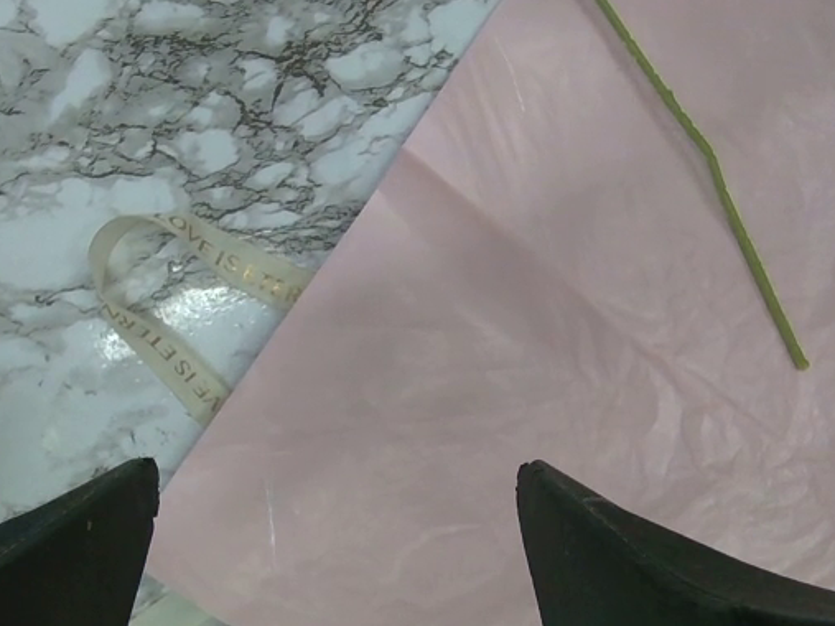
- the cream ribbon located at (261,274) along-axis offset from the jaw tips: 18.7 cm
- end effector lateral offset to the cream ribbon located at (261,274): left 4.7 cm
